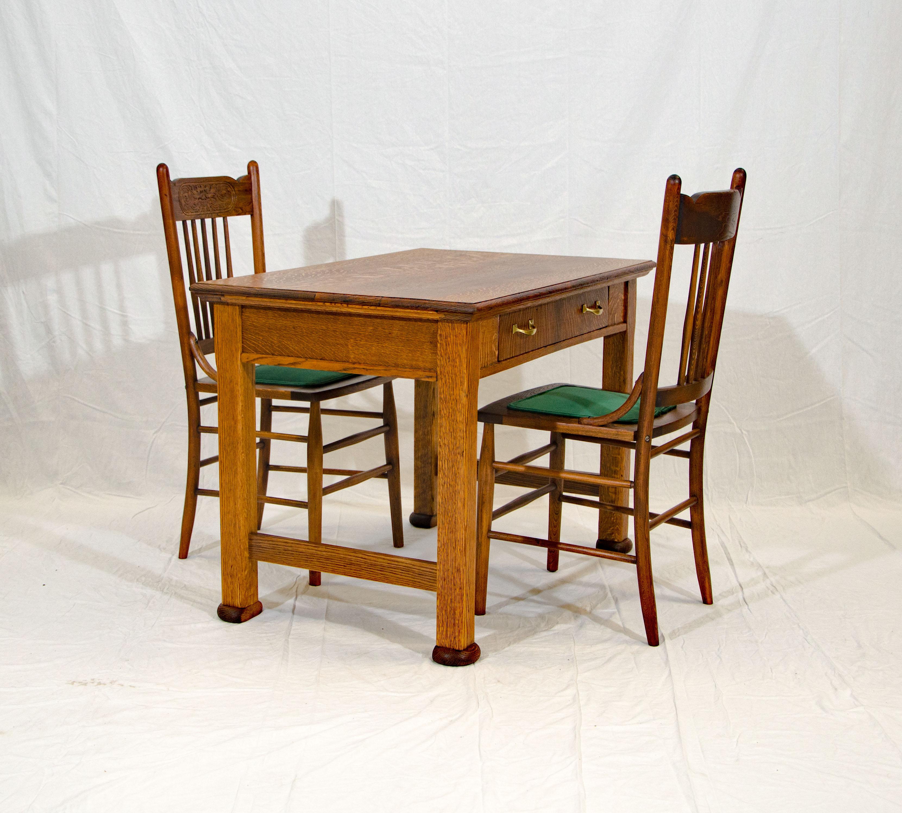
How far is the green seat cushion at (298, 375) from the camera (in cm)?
326.8
